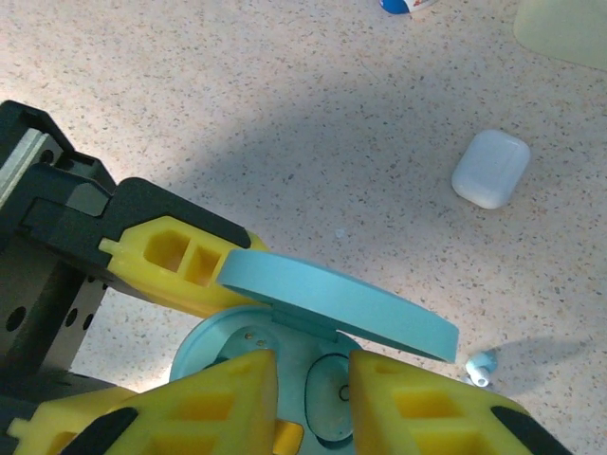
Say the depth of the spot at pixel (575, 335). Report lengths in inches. 10.5
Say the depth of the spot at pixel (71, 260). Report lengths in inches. 4.0
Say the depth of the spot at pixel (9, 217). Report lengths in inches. 3.5
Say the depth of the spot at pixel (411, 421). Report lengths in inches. 2.3
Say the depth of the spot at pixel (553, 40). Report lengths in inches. 11.6
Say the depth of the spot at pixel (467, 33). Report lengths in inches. 12.7
